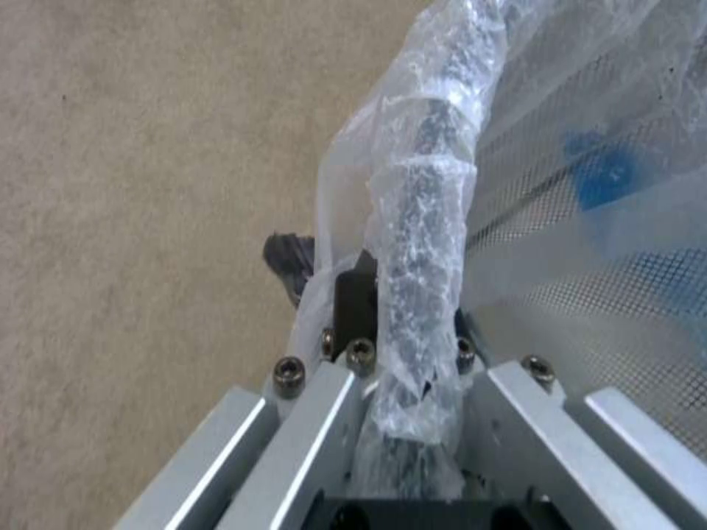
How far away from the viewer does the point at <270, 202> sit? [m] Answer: 0.473
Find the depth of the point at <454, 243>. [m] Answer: 0.094
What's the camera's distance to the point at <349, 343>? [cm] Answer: 10.2
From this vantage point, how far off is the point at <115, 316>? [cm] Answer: 38.9
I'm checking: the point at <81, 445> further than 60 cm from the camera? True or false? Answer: False.
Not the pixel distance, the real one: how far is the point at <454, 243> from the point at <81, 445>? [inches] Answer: 16.5
